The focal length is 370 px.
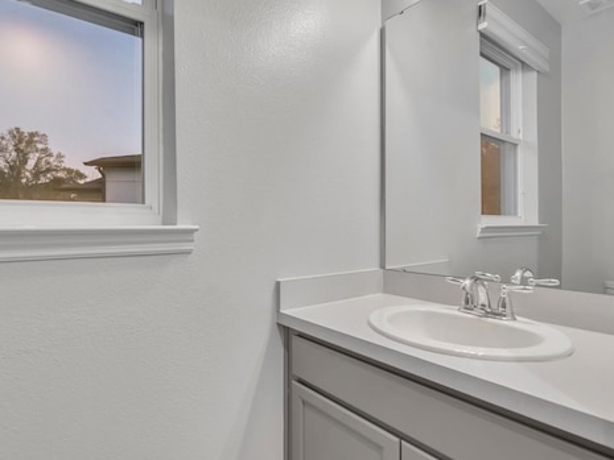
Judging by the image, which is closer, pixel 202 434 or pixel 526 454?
pixel 526 454

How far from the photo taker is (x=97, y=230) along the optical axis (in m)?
0.83

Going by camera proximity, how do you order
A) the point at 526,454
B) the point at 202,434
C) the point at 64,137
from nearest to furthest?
the point at 526,454
the point at 64,137
the point at 202,434

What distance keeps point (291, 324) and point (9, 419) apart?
0.75 m

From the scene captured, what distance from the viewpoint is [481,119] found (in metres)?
1.37

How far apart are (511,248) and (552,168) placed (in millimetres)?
267

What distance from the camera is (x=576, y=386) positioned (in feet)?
2.49

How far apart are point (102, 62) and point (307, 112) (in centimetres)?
65

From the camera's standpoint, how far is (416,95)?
1.51 metres

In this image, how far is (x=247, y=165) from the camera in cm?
115

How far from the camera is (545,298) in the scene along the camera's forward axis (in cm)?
120

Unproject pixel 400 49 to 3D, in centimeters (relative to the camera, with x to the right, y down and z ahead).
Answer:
(36, -72, 153)

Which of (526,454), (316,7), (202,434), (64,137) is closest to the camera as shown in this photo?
(526,454)

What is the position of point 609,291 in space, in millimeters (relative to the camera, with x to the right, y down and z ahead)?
(792, 164, 1097)

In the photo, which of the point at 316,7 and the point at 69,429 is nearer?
the point at 69,429

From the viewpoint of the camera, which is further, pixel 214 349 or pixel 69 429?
pixel 214 349

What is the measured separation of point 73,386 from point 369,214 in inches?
45.5

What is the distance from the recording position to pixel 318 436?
3.74 feet

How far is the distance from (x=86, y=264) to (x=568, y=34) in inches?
57.3

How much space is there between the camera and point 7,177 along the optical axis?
0.82 metres

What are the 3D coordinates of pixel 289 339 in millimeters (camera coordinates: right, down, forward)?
(-64, 365, 1250)

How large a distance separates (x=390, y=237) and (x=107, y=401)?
3.77 feet

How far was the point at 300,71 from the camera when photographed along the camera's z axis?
1.28m
